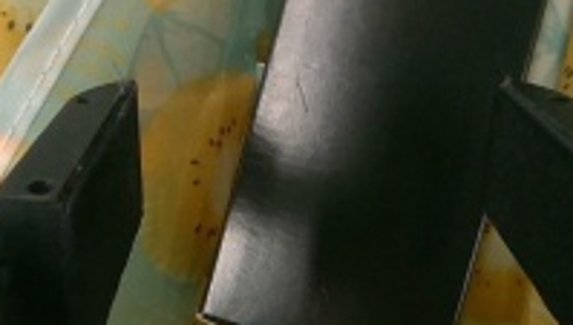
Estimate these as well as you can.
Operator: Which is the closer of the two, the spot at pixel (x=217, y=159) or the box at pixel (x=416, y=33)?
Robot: box at pixel (x=416, y=33)
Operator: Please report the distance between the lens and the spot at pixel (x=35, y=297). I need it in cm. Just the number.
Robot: 6.8
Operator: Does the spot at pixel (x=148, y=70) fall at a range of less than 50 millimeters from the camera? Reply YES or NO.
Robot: NO
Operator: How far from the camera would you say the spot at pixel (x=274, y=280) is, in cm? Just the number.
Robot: 12.6
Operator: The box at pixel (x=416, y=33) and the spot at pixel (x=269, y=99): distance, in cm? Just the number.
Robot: 3.0
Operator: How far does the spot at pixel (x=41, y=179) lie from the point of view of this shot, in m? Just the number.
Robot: 0.068
